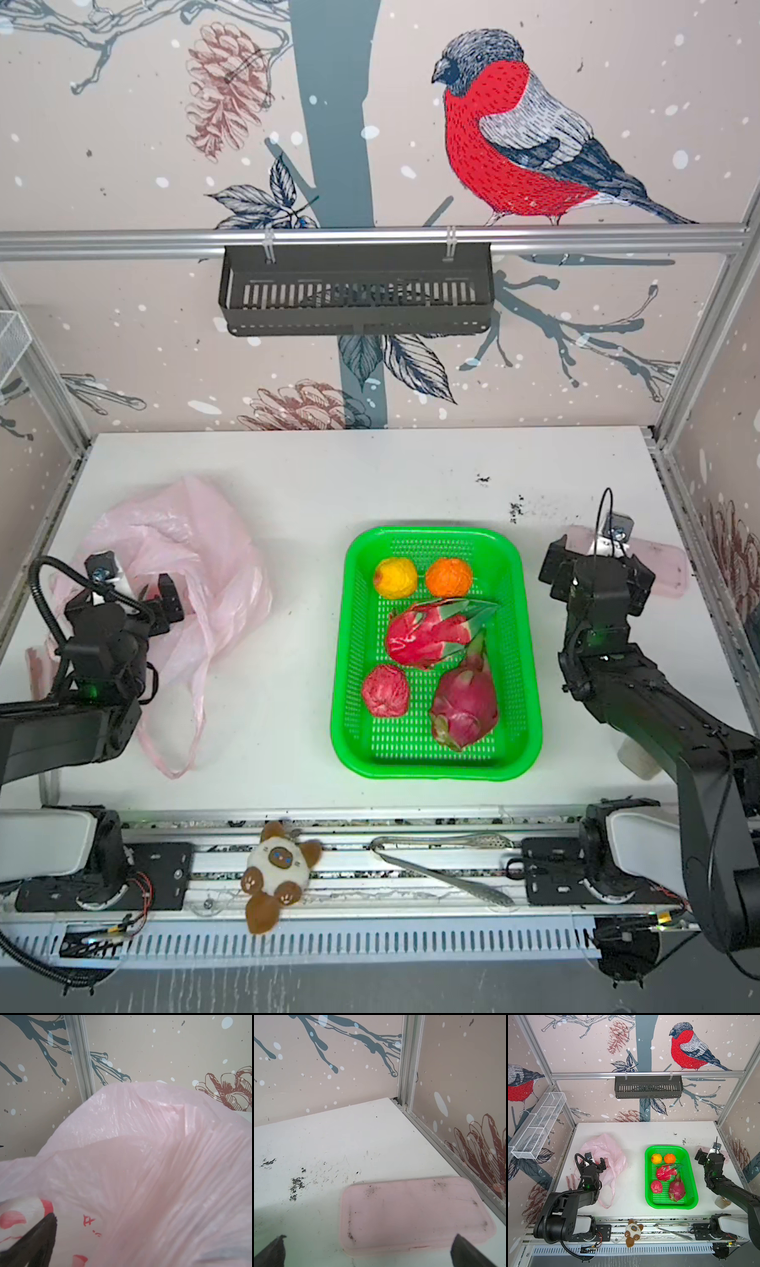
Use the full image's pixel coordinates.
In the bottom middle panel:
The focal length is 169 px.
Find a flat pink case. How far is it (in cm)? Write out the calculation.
Pixel: (416, 1209)
Edges: (340, 1221), (485, 1208)
Size in the image = √((485 − 340)² + (1221 − 1208)²) = 146 px
Actual size ≈ 20.0 cm
Distance = focal length × actual size ÷ size in the image = 169 × 20.0 ÷ 146 = 23.2 cm
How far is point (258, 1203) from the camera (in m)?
0.280
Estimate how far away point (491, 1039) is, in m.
0.256
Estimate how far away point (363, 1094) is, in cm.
50.4
